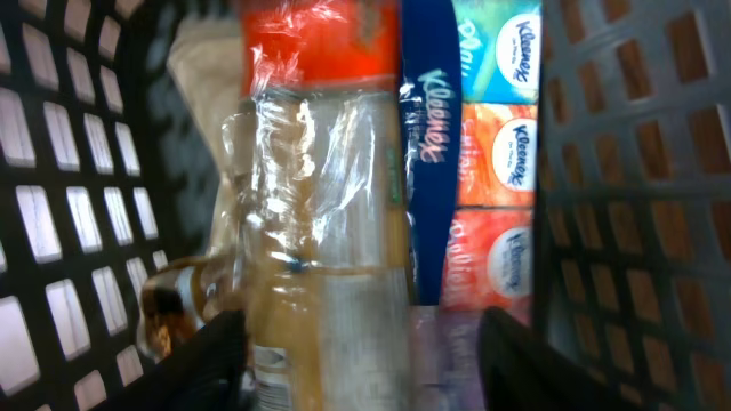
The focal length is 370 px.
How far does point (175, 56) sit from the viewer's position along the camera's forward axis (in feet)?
0.737

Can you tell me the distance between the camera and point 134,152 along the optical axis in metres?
0.209

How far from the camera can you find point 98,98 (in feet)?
0.630

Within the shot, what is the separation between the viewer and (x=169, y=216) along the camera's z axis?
8.75 inches

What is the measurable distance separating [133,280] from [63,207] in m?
0.047

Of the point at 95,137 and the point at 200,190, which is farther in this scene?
the point at 200,190

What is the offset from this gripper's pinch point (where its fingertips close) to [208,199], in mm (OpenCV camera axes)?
(-96, -38, 136)

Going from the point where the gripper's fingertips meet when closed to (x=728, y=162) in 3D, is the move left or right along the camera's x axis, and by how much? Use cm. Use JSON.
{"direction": "right", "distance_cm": 12.7}

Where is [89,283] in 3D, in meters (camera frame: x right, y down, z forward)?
(-0.115, 0.034, 0.155)

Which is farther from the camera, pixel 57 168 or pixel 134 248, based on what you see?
pixel 134 248

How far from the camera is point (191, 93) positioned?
0.223m

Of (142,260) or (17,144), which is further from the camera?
(142,260)

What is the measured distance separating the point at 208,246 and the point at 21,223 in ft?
0.330

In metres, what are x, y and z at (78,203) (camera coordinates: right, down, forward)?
(-0.124, 0.000, 0.161)

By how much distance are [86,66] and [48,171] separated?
68 mm

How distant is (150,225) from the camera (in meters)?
0.205

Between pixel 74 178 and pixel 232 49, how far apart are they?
0.106 m

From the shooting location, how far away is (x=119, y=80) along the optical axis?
0.212 metres

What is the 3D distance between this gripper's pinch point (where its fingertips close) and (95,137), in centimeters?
17.3

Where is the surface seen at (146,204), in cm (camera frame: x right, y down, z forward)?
(-12.1, 0.1, 20.7)

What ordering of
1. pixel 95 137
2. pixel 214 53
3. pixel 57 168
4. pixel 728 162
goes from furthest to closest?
pixel 214 53 > pixel 95 137 > pixel 57 168 > pixel 728 162

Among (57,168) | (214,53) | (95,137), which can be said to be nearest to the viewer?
(57,168)

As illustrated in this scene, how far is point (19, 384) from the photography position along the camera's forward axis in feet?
0.398

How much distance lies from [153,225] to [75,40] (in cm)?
9.9

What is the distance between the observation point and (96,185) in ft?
0.571

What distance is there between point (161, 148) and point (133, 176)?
0.102 feet

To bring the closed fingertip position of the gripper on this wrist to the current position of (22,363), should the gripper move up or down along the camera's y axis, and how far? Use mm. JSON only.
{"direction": "down", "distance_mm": 18}
